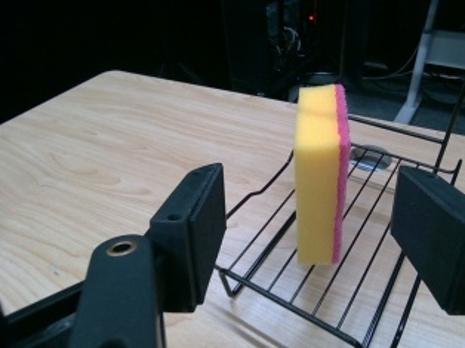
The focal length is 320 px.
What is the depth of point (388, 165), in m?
0.37
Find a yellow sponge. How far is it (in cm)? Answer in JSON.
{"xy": [323, 136], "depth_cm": 17.0}
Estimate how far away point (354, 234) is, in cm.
29.9
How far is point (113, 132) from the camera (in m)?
0.46
